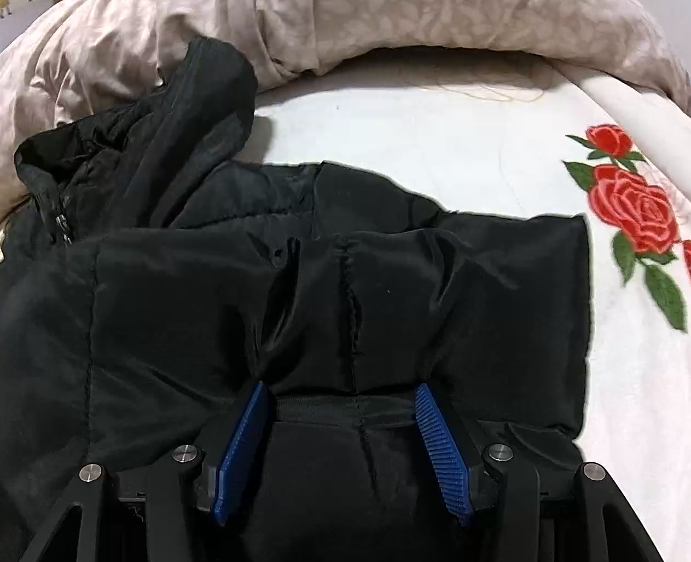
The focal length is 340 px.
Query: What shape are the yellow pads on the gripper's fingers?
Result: The pads on the gripper's fingers are blue, not yellow, and they look like long, narrow strips.
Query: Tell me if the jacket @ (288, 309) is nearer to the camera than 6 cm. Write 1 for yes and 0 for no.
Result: 0
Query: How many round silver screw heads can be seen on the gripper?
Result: There are four round silver screw heads on the gripper.
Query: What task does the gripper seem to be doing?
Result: Folding a garment
